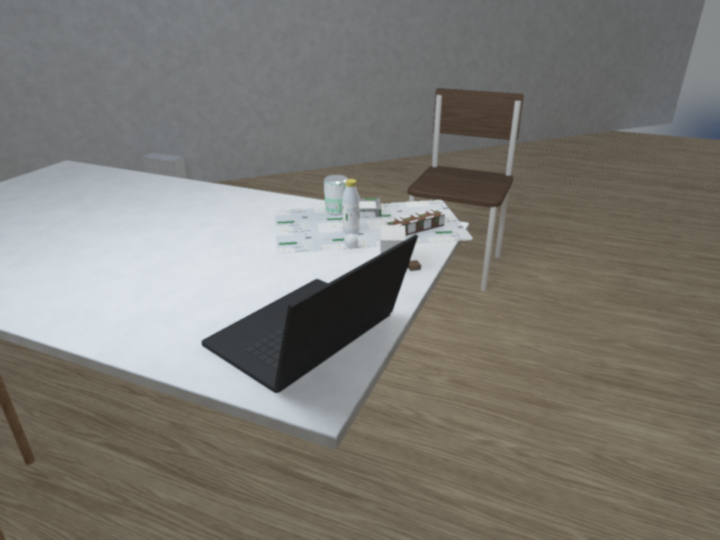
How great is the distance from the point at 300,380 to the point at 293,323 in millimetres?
181

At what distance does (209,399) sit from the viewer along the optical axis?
3.158 feet

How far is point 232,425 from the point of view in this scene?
5.974ft

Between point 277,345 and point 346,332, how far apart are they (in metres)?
0.142

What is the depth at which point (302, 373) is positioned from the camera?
99.9 centimetres

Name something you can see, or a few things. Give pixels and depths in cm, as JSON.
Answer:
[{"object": "can", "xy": [334, 193], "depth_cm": 165.2}, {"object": "box", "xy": [370, 208], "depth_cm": 166.5}, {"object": "laptop", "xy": [313, 320], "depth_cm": 91.2}]

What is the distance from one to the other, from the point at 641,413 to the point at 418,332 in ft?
2.859

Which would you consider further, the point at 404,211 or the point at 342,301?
the point at 404,211

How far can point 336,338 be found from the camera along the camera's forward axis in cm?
102.9

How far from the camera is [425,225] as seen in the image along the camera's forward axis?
1574 millimetres

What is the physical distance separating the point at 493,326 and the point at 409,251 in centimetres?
138.0

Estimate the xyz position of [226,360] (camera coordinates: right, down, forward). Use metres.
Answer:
(-0.259, 0.175, 1.042)

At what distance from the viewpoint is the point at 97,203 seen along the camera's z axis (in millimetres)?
1786

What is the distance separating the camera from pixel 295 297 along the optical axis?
123.5cm

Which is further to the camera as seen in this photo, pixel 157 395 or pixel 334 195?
pixel 157 395

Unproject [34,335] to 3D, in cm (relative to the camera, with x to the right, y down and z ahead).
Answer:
(-68.2, 13.7, 112.8)

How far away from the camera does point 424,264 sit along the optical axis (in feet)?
4.600

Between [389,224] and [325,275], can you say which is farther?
[389,224]
